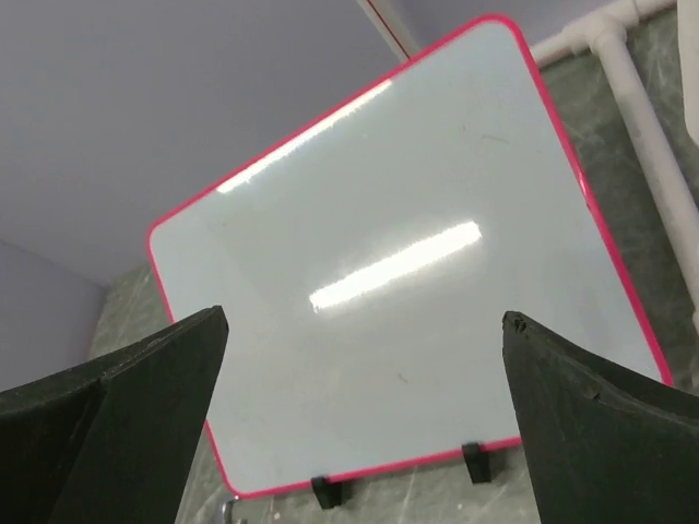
<question>Give me the depth of the spot at (40,300). (Unit: centimetres) Leave out the unit.</question>
<answer>90.3</answer>
<question>Measured from the camera, is the spot at (460,129) farther than the spot at (218,69)? True or false?</question>
<answer>false</answer>
<question>How far does the spot at (10,344) lie from the point of view of this shot, in centimetres? Leave out the unit.</question>
<answer>84.0</answer>
<question>Say whether the spot at (284,275) is located less than 30 cm from the camera that shot this. True or false?</question>
<answer>false</answer>
<question>Which one is more in the foreground, the spot at (182,40) or the spot at (379,441)?</question>
<answer>spot at (379,441)</answer>
<question>Compute the norm of the vector from the spot at (182,40) to the spot at (218,69). (Unit: centimetres) Leave out the unit.</question>
<answer>4.7</answer>
<question>Estimate, in the real 3D scene, the distance from the spot at (379,441) to the spot at (284,275). (Unit: centimetres) Leave out the unit.</question>
<answer>16.6</answer>
